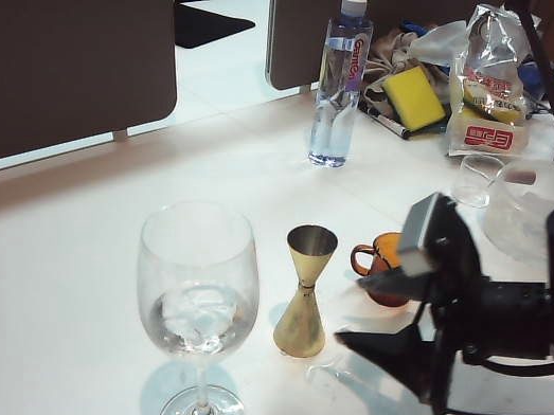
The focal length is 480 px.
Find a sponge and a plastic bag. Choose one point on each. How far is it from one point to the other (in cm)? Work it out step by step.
Sponge: pixel (410, 92), depth ~ 84.6 cm
Plastic bag: pixel (487, 119), depth ~ 79.0 cm
Offset in the image plane ~ 12.6 cm
Depth offset = 84.6 - 79.0 = 5.6 cm
Distance = sqrt(offset in the image plane**2 + depth offset**2) = sqrt(12.6**2 + 5.6**2) = 13.8 cm
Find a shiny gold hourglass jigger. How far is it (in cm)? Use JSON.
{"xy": [299, 332], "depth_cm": 45.2}
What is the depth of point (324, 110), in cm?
70.5
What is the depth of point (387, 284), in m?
0.44
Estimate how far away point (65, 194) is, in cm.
65.0
